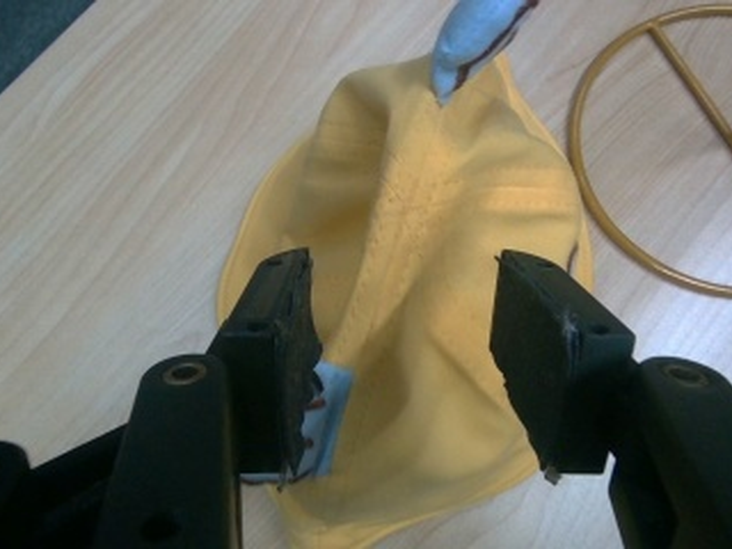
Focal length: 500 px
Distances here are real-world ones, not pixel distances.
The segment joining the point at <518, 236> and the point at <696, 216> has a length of 6.3 inches.
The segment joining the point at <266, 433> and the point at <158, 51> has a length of 11.5 inches.
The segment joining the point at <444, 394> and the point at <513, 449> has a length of 1.6 inches.
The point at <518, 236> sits 5.8 inches from the camera.
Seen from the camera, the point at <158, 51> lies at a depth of 11.7 inches.
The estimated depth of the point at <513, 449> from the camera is 6.6 inches.
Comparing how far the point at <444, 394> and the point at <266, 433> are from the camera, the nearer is the point at <266, 433>.
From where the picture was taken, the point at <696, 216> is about 9.8 inches away.
